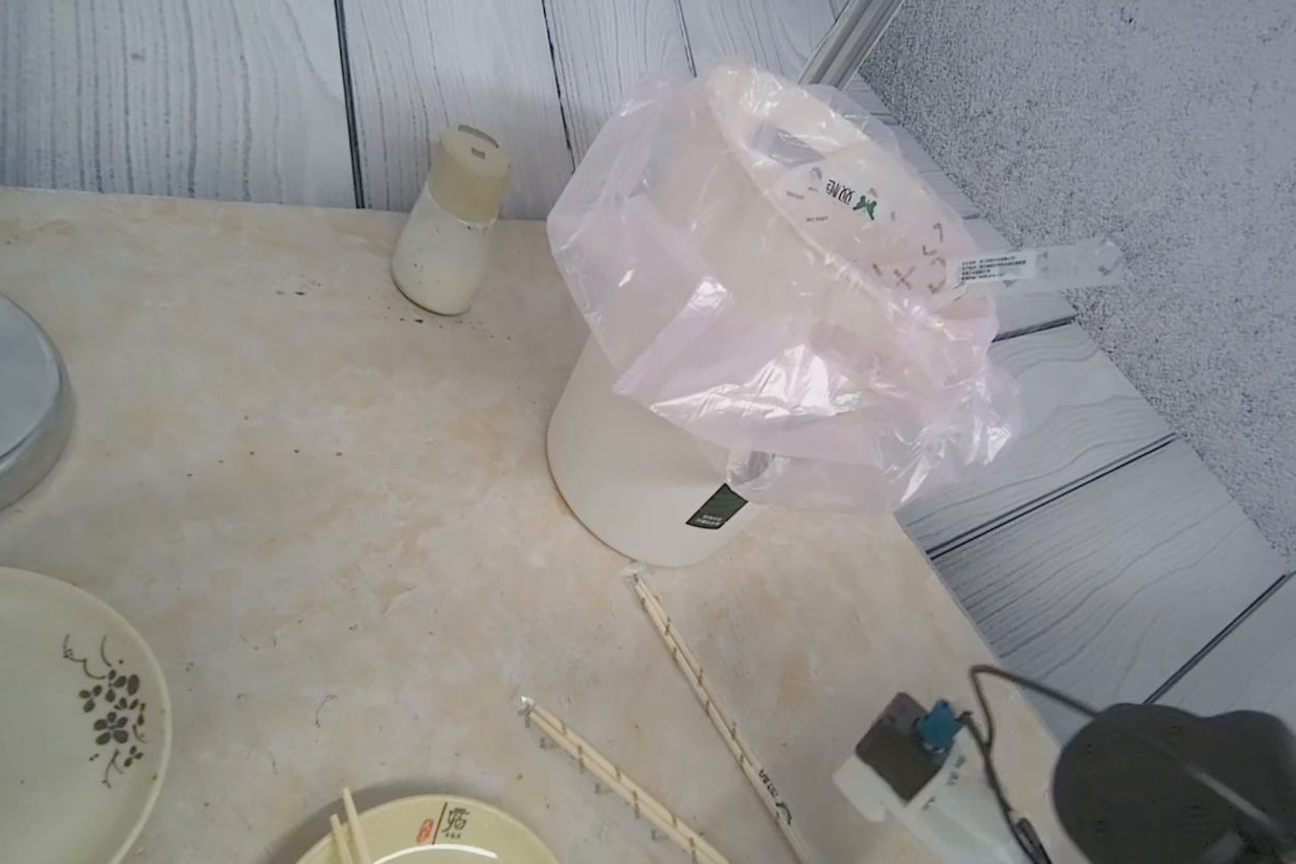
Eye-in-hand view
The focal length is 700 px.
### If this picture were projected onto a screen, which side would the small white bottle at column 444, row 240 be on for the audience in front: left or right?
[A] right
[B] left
B

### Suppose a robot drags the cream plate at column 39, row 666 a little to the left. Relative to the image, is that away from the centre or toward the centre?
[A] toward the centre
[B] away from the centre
B

